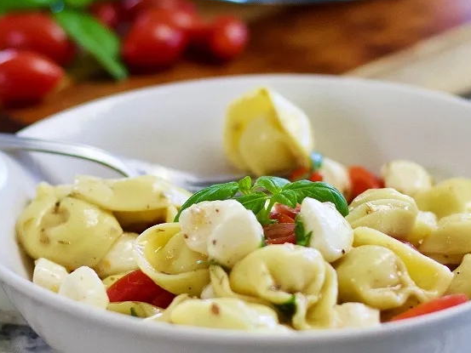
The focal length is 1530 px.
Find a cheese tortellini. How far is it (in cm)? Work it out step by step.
Location: (226, 315)
Opposite edges: (171, 310), (286, 328)
Size in pixels = √((286 − 171)² + (328 − 310)²) = 116 px
Actual size ≈ 2.9 cm
Depth = focal length × actual size / size in pixels = 1530 × 2.9 / 116 = 38.2 cm
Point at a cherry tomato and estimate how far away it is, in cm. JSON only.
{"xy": [20, 76], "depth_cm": 54.9}
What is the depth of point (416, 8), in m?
0.645
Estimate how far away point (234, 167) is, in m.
0.499
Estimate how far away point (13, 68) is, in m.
0.549
